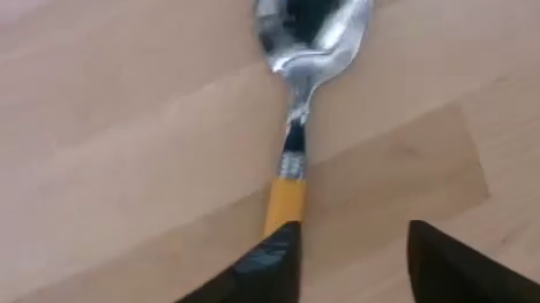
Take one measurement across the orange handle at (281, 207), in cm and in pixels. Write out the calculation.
Real size ≈ 1.4 cm
Endpoints: (268, 206), (302, 210)
Size in the image = √((302 - 268)² + (210 - 206)²) = 34 px
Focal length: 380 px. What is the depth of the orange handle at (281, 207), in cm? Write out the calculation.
Distance from the camera = focal length × real size / size in the image = 380 × 1.4 / 34 = 15.6 cm
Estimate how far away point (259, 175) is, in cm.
15.3
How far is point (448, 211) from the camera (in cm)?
16.6
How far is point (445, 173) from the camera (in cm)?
16.3
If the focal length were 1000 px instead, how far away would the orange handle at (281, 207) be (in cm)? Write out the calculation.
Distance from the camera = focal length × real size / size in the image = 1000 × 1.4 / 34 = 41.2 cm
